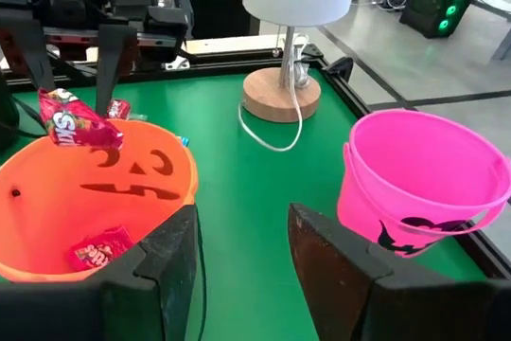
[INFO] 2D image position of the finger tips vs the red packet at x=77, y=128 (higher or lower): Lower.
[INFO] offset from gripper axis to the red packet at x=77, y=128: 10.5 cm to the left and 0.7 cm up.
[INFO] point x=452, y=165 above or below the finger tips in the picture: Above.
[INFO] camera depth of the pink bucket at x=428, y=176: 37.1 cm.
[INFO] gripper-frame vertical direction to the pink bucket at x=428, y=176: Down.
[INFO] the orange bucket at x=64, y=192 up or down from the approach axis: Down.
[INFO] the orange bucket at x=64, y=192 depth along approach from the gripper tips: 20.9 cm.
